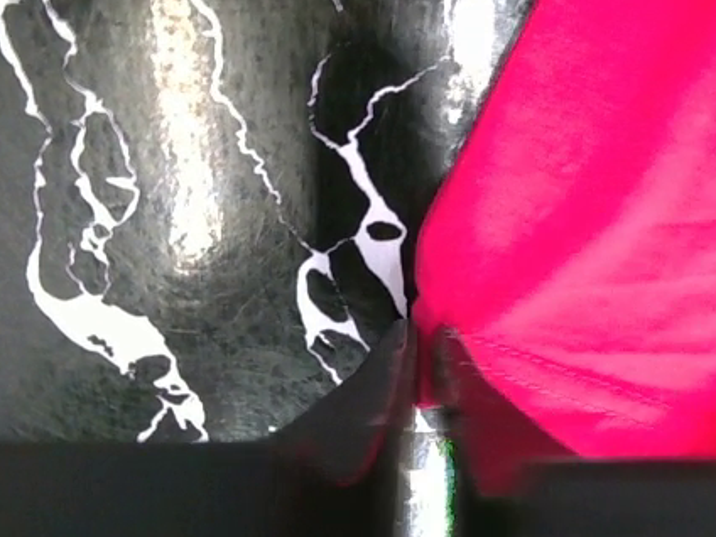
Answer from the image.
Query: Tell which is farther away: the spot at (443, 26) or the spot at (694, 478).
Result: the spot at (443, 26)
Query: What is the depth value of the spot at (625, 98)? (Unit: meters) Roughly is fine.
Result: 0.13m
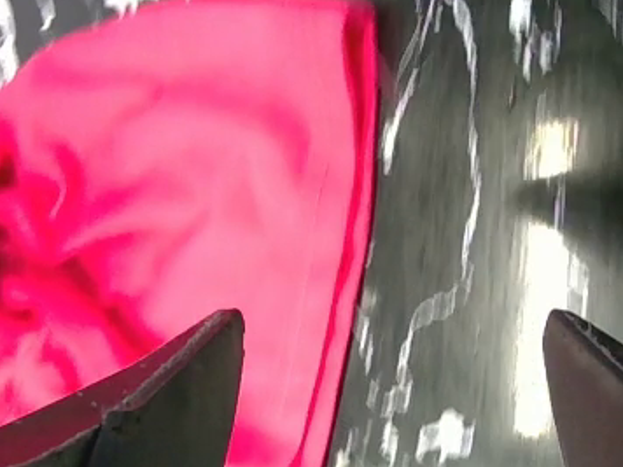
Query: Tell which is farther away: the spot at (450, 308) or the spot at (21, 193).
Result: the spot at (21, 193)
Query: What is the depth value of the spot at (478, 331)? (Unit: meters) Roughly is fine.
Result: 0.20m
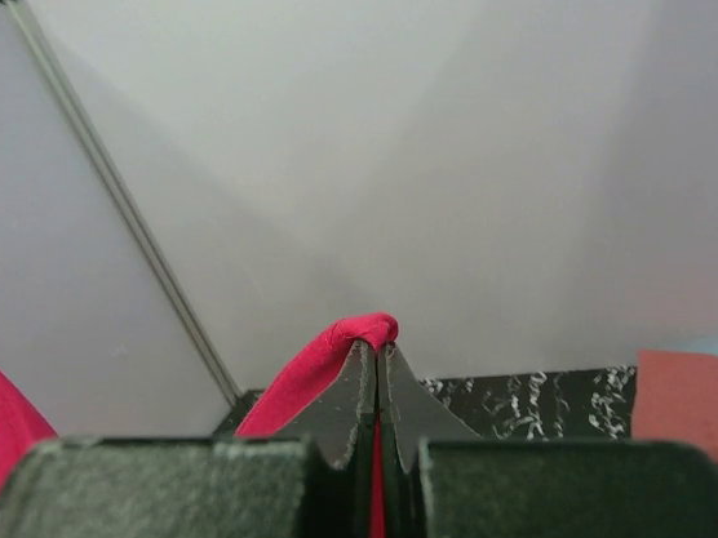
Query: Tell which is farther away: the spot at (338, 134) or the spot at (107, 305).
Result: the spot at (107, 305)
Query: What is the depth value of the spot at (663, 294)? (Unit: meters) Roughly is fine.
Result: 0.79m
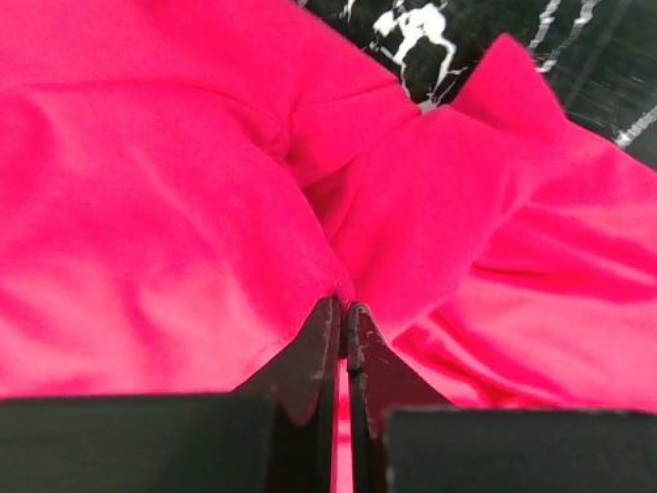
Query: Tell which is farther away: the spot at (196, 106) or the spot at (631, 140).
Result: the spot at (631, 140)
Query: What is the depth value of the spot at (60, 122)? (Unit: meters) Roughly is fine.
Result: 0.16m
